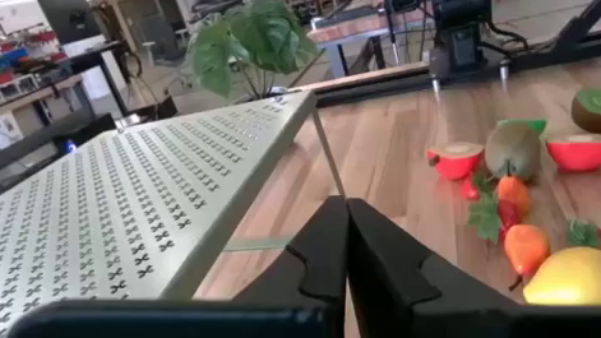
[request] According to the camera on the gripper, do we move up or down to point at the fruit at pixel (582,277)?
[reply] down
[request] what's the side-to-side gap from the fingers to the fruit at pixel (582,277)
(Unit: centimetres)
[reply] 15.0 to the right
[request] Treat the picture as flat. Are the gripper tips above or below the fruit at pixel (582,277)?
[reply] above
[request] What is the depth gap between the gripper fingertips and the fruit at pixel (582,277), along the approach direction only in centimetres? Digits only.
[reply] 10.2
